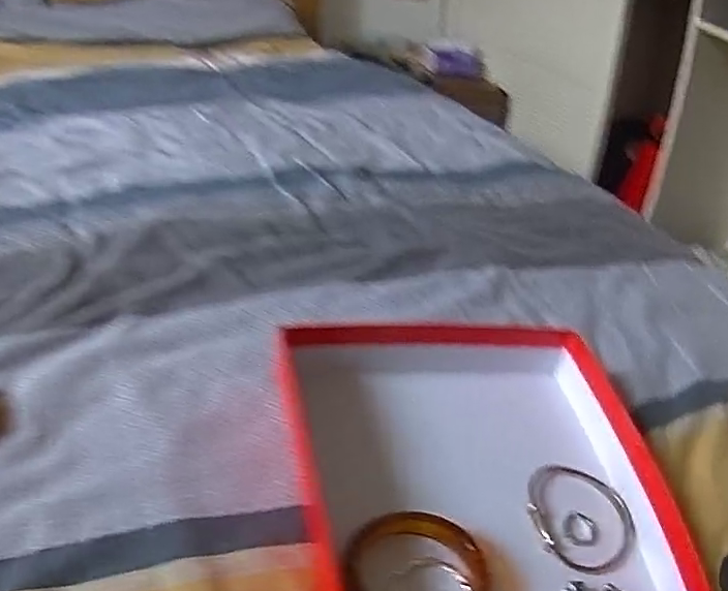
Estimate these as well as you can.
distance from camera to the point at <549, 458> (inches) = 14.6
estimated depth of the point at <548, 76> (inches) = 67.9
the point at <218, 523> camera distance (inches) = 11.2
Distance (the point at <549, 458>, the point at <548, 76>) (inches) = 63.1
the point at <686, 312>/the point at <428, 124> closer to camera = point at <686, 312>
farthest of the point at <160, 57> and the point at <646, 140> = point at <646, 140>
